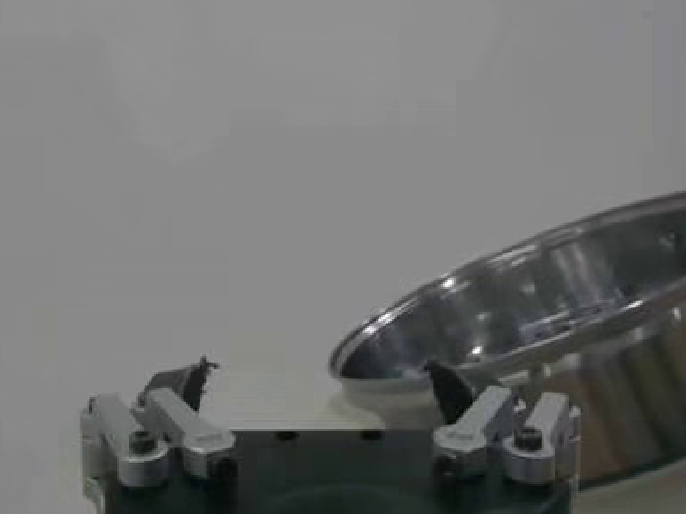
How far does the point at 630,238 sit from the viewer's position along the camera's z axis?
1.612 ft

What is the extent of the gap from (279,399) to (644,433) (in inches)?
18.96

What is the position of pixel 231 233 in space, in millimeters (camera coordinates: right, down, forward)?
(-136, -29, 697)

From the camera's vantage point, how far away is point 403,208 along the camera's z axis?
2.475ft

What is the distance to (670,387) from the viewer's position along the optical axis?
0.959 feet

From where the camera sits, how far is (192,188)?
2.244ft

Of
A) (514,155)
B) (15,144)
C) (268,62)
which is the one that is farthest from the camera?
(514,155)

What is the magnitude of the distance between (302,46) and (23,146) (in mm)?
353

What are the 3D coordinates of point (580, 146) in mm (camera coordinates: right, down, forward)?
(324, -153, 830)

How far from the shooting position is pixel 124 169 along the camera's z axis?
0.662 metres

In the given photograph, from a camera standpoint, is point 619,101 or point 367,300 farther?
point 619,101

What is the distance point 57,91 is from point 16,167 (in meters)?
0.100

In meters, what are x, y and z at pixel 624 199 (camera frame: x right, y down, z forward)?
(0.389, -0.081, 0.846)

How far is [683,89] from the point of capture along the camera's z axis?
2.897ft

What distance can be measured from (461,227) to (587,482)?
501 millimetres

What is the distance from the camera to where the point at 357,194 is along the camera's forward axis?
2.423ft

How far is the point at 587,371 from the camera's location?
0.948ft

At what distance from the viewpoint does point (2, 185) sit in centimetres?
62.5

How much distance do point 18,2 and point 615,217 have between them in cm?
66.0

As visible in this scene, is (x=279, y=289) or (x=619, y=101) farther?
(x=619, y=101)

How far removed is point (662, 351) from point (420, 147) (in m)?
0.512

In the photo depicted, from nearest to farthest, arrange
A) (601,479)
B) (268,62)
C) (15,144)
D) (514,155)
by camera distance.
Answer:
(601,479)
(15,144)
(268,62)
(514,155)

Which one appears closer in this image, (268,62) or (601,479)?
(601,479)
